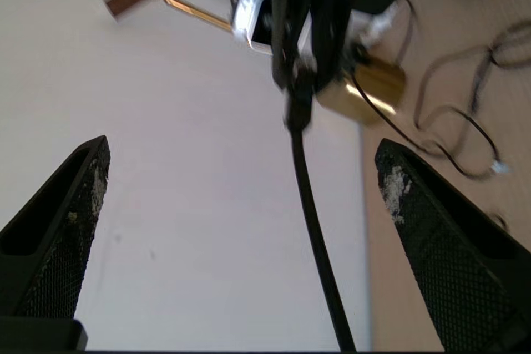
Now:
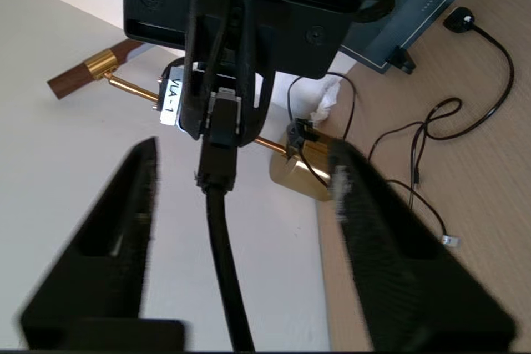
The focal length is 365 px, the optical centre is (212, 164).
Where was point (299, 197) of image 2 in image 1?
[344, 121]
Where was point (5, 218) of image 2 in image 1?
[79, 132]
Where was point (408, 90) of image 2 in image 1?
[475, 12]
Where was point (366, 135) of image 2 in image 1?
[421, 59]
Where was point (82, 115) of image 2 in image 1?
[136, 33]
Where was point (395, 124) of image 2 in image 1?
[455, 50]
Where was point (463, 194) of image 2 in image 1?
[522, 123]
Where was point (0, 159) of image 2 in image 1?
[67, 76]
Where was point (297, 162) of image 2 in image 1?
[347, 85]
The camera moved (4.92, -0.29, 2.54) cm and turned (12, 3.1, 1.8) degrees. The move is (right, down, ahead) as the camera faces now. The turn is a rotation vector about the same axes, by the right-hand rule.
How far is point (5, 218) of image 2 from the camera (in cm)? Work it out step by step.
In image 1: (79, 132)
Lens distortion: small
Without the rotation = (79, 132) rotated by (-12, -3.1, -1.8) degrees = (56, 214)
Disparity in x = 56 - 5 = 51 px
Pixels from centre = 56 - 212 = -156 px
Depth = (focal length * move right - pixels from centre * move ahead) / disparity = (365 * 4.92 - (-156) * 2.54) / 51 = (1795.8 - (-396.24)) / 51 = 2192.04 / 51 = 43.0 cm
